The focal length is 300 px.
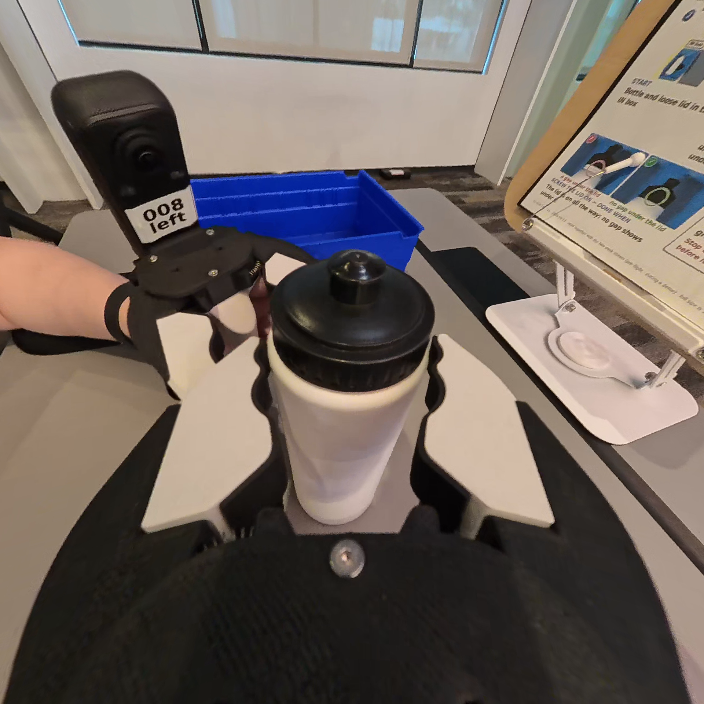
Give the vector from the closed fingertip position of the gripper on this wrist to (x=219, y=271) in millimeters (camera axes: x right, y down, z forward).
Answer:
(-80, -43, 35)

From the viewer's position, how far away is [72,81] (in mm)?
121

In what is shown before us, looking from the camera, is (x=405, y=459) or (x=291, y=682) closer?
(x=291, y=682)

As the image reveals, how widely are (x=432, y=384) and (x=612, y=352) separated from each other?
0.431 m

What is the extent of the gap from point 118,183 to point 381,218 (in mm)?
383

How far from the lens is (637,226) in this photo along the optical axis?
25.5 cm

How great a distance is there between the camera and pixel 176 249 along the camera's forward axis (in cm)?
19.0

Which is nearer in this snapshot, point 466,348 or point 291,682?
point 291,682

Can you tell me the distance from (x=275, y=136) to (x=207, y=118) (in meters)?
0.495

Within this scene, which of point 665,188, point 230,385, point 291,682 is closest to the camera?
point 291,682

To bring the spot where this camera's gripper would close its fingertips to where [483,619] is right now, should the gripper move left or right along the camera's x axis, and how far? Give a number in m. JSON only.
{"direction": "right", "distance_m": 0.021}

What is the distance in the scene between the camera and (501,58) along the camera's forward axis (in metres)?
2.532

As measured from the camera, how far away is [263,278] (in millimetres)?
200

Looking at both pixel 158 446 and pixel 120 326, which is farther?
pixel 120 326

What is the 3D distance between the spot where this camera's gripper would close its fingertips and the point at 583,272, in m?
0.259

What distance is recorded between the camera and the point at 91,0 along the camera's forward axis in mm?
1682

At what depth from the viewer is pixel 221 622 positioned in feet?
0.141

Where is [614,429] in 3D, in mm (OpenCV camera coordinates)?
(284, 83, 319)

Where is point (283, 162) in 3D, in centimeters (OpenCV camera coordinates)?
(-58.9, -162.7, 254.2)

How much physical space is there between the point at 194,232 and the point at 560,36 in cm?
343.5

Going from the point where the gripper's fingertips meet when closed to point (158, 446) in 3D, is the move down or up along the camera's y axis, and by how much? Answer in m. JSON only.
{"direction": "down", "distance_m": 0.030}

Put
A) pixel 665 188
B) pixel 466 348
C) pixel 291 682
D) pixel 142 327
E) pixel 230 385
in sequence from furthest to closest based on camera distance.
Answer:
pixel 466 348, pixel 665 188, pixel 142 327, pixel 230 385, pixel 291 682

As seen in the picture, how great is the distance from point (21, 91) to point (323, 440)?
9.322 feet

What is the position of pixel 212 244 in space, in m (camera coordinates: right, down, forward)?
(-0.092, -0.071, 0.195)

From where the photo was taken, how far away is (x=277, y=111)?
228.8 cm

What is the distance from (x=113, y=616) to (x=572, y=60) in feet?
12.663

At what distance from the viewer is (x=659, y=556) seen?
0.246 meters
